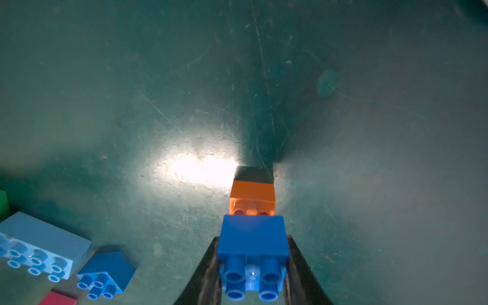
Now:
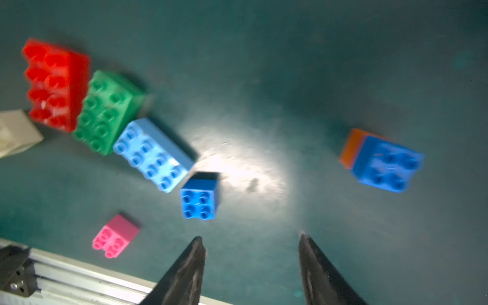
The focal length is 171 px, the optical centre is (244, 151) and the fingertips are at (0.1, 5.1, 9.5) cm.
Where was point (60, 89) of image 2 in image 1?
out of view
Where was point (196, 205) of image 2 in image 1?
[97, 287]
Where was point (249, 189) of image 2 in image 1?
[154, 252]
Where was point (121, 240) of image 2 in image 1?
out of view
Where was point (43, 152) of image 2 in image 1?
out of view
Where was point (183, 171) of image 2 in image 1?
[68, 260]
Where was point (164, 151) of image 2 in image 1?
[37, 248]
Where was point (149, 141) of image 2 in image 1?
[19, 242]
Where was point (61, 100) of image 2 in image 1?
out of view
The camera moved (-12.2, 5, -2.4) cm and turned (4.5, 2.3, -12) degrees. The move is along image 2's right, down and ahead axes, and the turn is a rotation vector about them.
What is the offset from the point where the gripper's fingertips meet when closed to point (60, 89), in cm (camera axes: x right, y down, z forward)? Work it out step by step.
Same point in image 1: out of view, so can't triangulate
Depth ≈ 14.4 cm
Right of the camera ≈ -15.6 cm
Down from the camera ≈ -4.9 cm
From the fingertips = (right, down, depth) - fingertips = (-15.6, -4.9, 14.4) - (0.1, 5.1, 9.5) = (-15.7, -10.0, 4.9) cm
Would closing now pinch that exact spot? no
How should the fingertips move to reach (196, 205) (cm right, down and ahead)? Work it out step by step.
Same point in image 1: (97, 287)
Lens distortion: small
Without the rotation = (97, 287) rotated by (-4.5, -2.3, 12) degrees = (45, 278)
Disparity in x = 45 - 196 = -151 px
Pixels from centre = 45 - 244 = -199 px
Depth = (focal length · move right - pixels from centre · move ahead) / disparity = (171 · (-12.2) - (-199) · (-2.4)) / (-151) = (-2086.2 - 477.6) / (-151) = -2563.8 / (-151) = 17.0 cm
Right of the camera ≈ -4.8 cm
Down from the camera ≈ 5.0 cm
From the fingertips = (right, down, depth) - fingertips = (-4.8, 5.0, 17.0) - (0.1, 5.1, 9.5) = (-4.9, -0.1, 7.5) cm
Would closing now pinch that exact spot? no
